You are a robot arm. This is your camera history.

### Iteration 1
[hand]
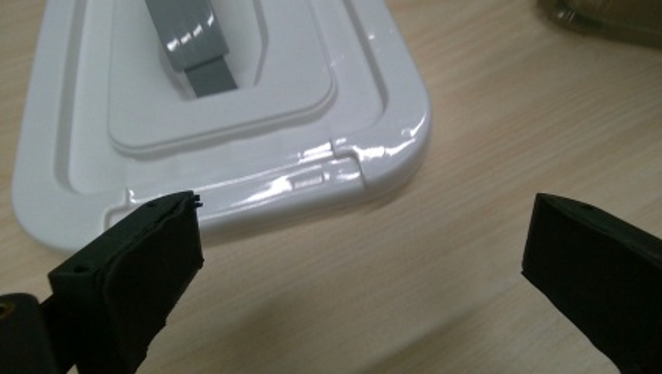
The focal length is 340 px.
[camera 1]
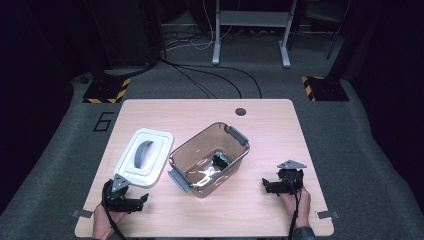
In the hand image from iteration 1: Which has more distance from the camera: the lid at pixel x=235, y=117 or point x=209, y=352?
lid at pixel x=235, y=117

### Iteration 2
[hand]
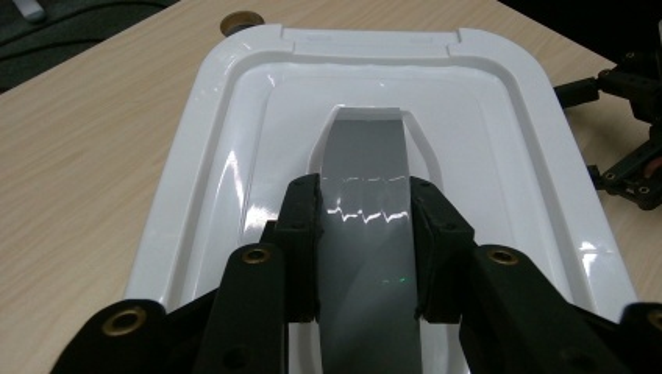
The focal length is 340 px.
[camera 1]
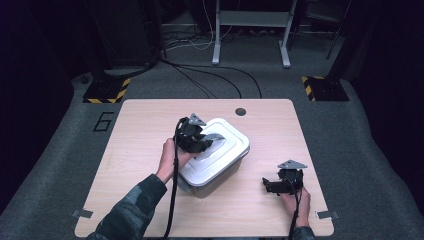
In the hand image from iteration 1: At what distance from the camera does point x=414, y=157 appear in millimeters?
132
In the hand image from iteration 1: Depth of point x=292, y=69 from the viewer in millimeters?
152
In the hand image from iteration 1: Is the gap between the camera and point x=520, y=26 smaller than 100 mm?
No
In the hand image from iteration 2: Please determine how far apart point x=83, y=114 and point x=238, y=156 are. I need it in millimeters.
258
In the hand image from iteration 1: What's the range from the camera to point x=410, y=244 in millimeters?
126
